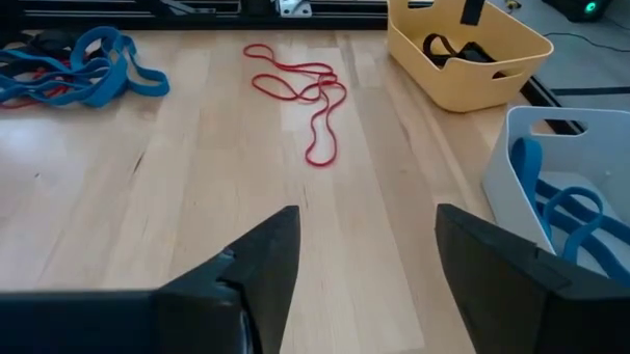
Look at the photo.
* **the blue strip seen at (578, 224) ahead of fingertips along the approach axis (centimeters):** 17
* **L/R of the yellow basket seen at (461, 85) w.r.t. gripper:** right
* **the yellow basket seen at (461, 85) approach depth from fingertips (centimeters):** 30
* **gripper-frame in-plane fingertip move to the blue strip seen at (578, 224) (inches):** right 8; down 4
